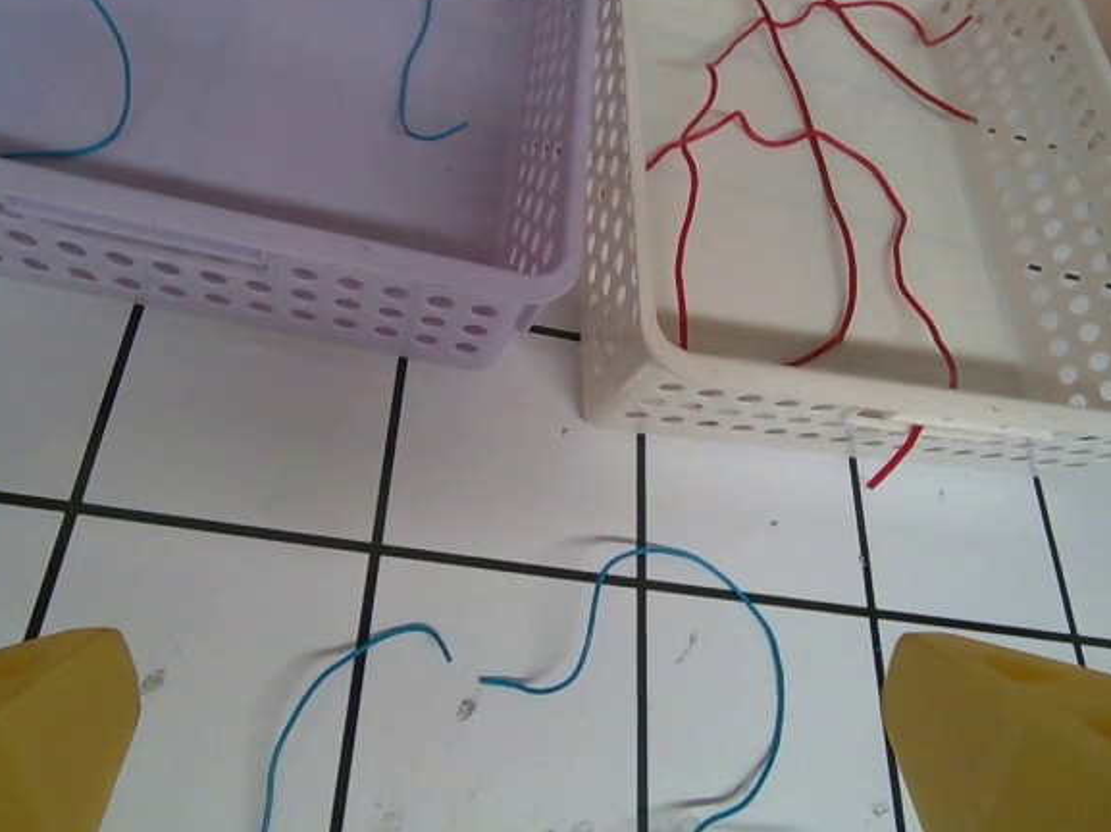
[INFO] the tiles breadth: 94 millimeters
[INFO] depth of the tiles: 271 millimeters
